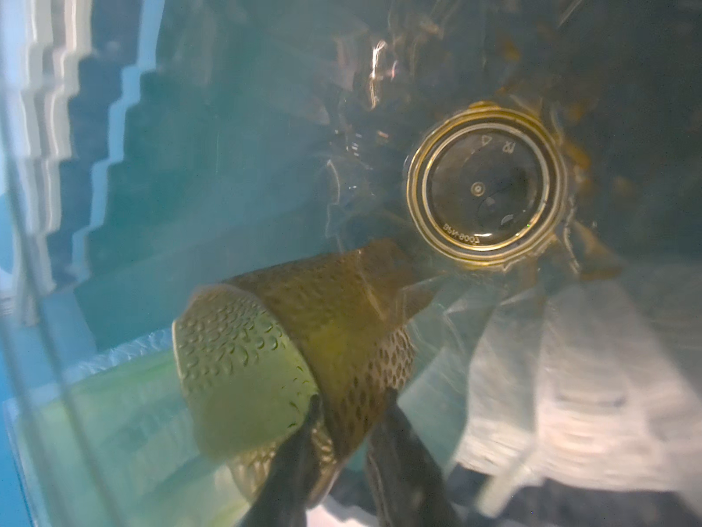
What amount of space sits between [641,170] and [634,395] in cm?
7.9

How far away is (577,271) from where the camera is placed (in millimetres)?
120

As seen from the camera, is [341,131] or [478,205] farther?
[341,131]

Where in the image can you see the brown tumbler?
(331, 310)

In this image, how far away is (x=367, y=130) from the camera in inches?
6.21

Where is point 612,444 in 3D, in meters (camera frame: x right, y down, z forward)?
(0.105, 0.068, 0.127)

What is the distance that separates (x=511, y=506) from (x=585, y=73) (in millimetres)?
183

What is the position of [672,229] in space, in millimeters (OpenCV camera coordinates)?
(109, -11, 103)

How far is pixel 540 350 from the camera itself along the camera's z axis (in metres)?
0.134

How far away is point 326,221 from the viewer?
7.36 inches

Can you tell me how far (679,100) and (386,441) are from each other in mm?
134

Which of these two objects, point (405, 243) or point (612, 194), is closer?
point (612, 194)

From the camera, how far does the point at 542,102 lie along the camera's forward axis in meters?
0.114

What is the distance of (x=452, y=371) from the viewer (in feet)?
0.525

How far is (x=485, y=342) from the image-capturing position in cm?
14.7

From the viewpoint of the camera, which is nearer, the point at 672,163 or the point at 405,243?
the point at 672,163

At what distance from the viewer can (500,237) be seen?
132 mm

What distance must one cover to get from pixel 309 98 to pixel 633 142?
0.153 meters
